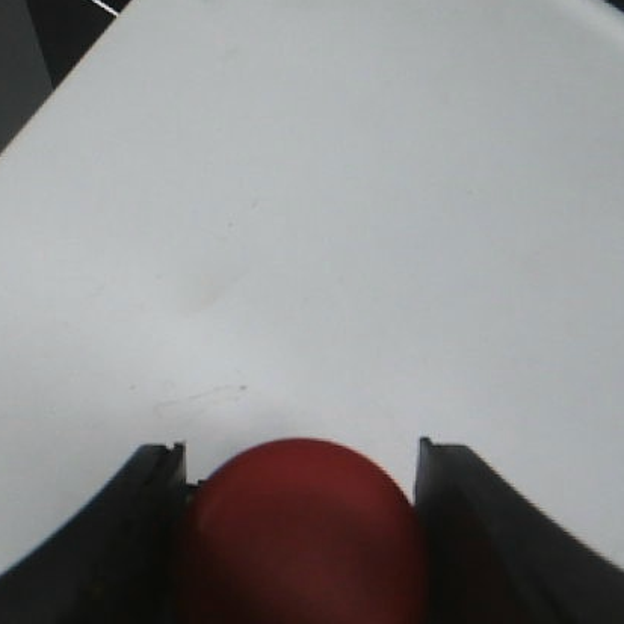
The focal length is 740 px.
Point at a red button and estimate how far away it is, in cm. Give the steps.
Location: (299, 558)
Edge pixels: (174, 578), (425, 578)
Apparent span = 425 - 174 = 251 px
True span ≈ 3.6 cm
Distance from the camera = focal length * true span / apparent span = 740 * 3.6 / 251 = 10.6 cm
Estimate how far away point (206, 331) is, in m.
0.201
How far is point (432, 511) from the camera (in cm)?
11.3
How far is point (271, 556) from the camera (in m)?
0.102
